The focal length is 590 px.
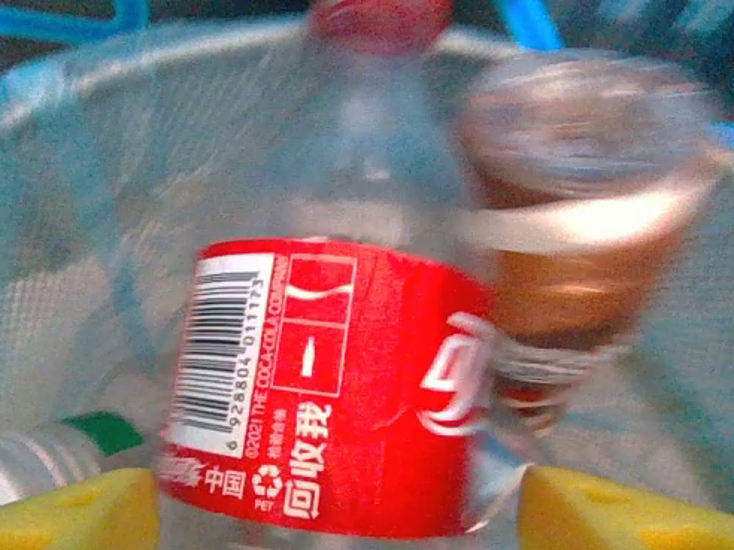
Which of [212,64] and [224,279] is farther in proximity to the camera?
[212,64]

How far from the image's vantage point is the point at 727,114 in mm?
370

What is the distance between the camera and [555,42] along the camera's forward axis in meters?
0.328

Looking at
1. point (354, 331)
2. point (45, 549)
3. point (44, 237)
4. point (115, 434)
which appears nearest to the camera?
point (45, 549)

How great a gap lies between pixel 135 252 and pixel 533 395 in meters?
0.128

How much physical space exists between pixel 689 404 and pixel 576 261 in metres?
0.093

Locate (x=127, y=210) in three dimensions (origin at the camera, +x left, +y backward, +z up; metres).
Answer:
(0.066, -0.158, 0.018)

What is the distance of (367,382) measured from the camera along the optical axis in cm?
9.3

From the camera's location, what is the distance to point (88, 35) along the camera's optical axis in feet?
1.063

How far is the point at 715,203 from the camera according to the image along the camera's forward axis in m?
0.183

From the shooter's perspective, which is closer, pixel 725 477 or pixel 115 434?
pixel 115 434

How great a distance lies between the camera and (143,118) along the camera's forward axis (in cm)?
14.2

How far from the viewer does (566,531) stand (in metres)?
0.078

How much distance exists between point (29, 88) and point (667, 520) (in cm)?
14.2

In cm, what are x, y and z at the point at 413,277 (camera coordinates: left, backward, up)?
(-0.8, -10.1, -0.1)

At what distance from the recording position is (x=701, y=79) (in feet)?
1.142

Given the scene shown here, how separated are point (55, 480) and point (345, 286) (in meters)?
0.094
